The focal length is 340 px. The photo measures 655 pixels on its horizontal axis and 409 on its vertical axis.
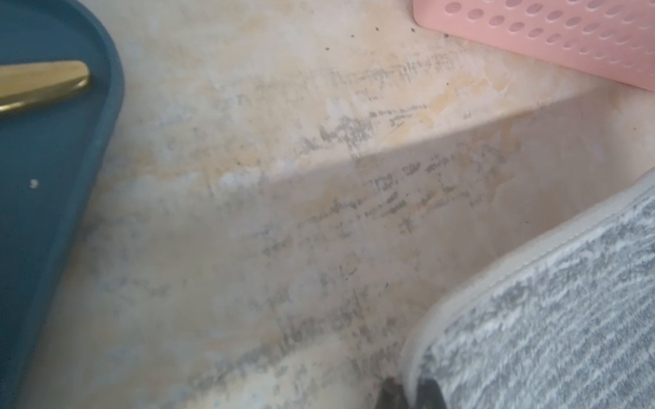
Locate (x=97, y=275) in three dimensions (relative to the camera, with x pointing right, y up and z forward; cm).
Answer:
(-8.0, -2.4, 14.2)

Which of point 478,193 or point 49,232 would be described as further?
point 478,193

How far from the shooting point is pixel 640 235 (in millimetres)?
149

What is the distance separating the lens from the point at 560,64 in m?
0.204

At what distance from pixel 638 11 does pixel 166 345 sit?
0.869ft

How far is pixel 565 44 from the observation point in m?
0.182

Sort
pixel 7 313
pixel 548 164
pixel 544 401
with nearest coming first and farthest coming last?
pixel 7 313, pixel 544 401, pixel 548 164

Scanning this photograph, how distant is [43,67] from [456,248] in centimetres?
18.3

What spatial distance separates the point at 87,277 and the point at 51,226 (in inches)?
0.78

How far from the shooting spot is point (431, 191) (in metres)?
0.173

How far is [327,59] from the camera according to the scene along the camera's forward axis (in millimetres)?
174

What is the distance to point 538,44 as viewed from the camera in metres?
0.185

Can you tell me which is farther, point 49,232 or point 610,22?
point 610,22

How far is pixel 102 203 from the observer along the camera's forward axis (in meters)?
0.147

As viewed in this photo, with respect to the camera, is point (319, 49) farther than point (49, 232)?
Yes

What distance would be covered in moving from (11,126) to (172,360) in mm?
94

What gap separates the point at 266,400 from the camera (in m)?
0.144

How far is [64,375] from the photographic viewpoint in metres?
0.136

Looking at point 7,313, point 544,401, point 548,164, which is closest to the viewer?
point 7,313

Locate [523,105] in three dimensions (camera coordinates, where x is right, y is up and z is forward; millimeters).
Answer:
(127, 60, 196)

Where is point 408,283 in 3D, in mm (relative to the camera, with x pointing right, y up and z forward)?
(41, -37, 163)

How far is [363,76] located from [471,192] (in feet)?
0.276

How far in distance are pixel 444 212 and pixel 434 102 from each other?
59mm
